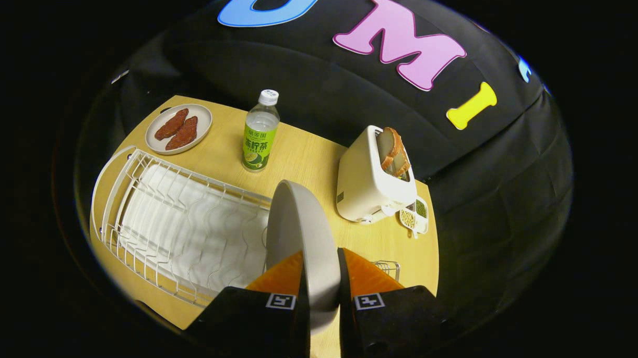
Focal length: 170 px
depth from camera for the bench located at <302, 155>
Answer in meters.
That's 0.463 meters.
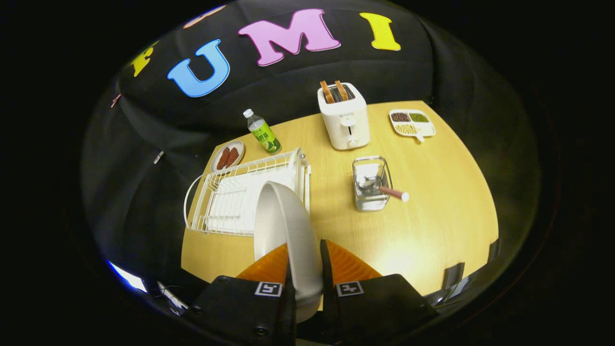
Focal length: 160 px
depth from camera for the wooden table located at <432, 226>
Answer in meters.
That's 0.268 meters.
